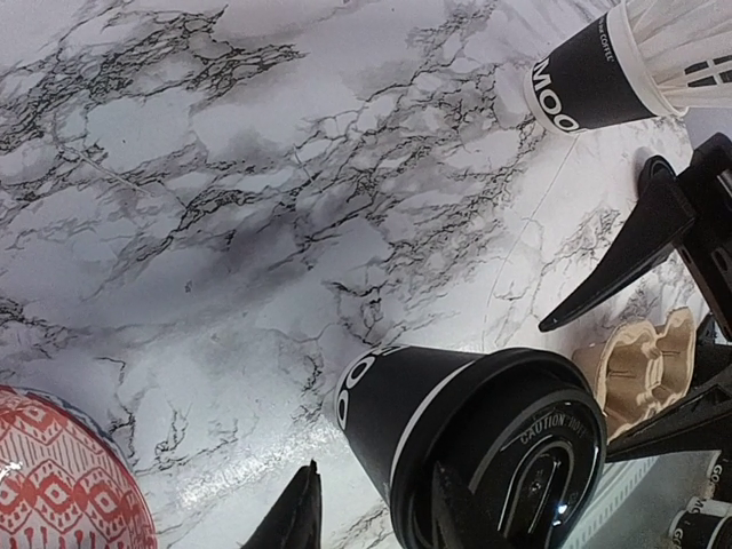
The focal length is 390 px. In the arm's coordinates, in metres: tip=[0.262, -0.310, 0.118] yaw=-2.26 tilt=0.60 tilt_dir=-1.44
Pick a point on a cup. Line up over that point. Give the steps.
Cup: pixel (593, 82)
Going straight down, the gripper lands at: (288, 384)
Offset right in the image ≈ 0.179 m
Offset up in the image ≈ 0.180 m
Image right, in the arm's axes = (cos(yaw), sin(yaw)) = (cos(-2.26), sin(-2.26)) = (-0.636, -0.772)
Image up, in the arm's axes = (-sin(yaw), cos(yaw)) = (0.772, -0.636)
Move = offset right × image right + offset up × image up = 0.179 × (-0.636, -0.772) + 0.180 × (0.772, -0.636) = (0.025, -0.253) m
New position = tip + move = (0.262, -0.310) + (0.025, -0.253) = (0.287, -0.563) m
Length of the move = √(0.025² + (-0.253)²) = 0.254 m
Lined up before the move (within 0.02 m)? 0.254 ≥ 0.02, so no
